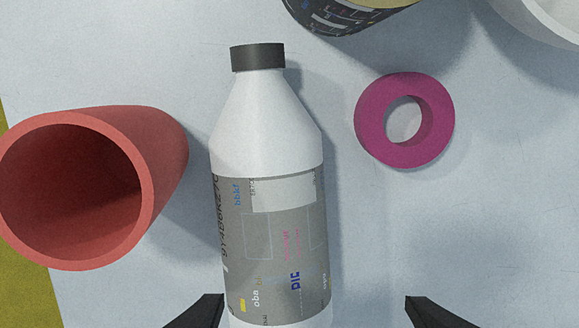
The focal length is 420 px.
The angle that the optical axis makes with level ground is 78 degrees.
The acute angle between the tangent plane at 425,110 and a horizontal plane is 90 degrees.
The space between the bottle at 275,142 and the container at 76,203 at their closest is 15 millimeters.
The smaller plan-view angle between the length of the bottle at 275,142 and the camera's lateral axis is 86 degrees.
